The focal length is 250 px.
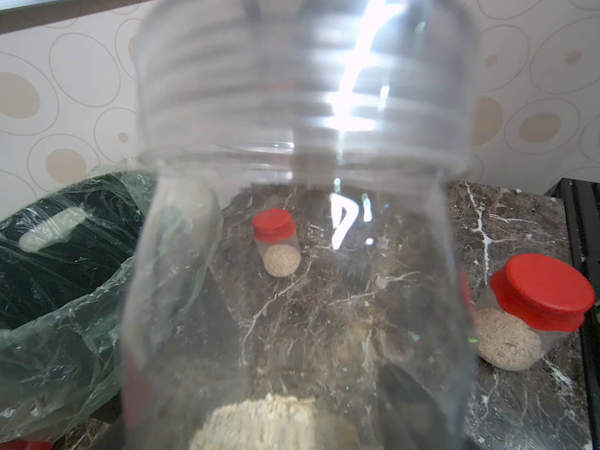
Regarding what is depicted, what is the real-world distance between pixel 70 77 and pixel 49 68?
0.027m

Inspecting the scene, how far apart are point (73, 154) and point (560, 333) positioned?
0.716 meters

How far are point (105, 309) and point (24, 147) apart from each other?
1.386 feet

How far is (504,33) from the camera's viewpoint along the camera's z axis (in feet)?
1.567

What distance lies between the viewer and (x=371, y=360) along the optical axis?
1.125 feet

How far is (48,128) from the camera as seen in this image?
0.393m

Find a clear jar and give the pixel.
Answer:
[297,233]

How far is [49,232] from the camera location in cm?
26.0

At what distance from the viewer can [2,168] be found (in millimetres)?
358

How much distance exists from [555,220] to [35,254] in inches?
30.68

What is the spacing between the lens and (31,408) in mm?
159

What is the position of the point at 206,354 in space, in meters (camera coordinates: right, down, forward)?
(-0.119, 0.154, 0.311)

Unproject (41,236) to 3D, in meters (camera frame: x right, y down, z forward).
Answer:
(-0.282, 0.011, 0.255)

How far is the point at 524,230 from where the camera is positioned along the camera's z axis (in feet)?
1.559

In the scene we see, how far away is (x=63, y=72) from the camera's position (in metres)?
0.392

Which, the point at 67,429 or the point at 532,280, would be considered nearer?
the point at 67,429

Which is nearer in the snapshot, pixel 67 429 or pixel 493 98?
pixel 67 429

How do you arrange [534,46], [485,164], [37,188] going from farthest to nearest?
1. [485,164]
2. [534,46]
3. [37,188]
